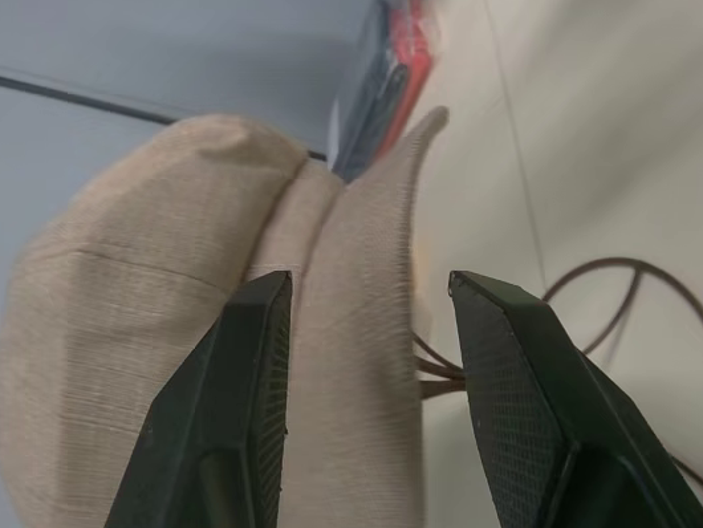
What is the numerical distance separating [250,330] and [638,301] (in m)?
0.300

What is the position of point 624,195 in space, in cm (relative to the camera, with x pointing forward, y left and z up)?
(34.0, -17.3, 4.4)

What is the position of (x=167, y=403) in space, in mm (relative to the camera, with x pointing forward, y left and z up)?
(66, 24, -18)

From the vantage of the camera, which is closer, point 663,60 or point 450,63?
point 663,60

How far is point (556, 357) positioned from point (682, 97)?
30.7 centimetres

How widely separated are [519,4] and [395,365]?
0.514m

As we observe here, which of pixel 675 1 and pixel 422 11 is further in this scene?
pixel 422 11

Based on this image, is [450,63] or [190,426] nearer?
[190,426]

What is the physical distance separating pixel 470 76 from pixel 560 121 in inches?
8.10

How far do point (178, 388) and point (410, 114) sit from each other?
0.735m

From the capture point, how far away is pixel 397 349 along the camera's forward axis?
0.108 metres

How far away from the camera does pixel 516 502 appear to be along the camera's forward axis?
0.243 feet

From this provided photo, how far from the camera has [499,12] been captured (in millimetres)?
551

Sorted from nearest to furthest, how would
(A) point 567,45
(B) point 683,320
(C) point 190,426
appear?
(C) point 190,426 < (B) point 683,320 < (A) point 567,45

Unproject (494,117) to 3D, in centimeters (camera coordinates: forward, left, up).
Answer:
(52.3, -14.1, 14.6)

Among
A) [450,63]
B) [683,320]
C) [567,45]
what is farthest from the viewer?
[450,63]

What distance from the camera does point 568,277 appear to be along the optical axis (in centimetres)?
37.4

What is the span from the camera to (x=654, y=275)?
0.306 metres

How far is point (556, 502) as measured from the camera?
0.216 ft

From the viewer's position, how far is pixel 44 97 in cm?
90.4

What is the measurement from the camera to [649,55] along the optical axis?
338 mm

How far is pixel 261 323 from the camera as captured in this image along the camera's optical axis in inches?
3.01

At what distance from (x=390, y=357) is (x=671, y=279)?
0.818 ft
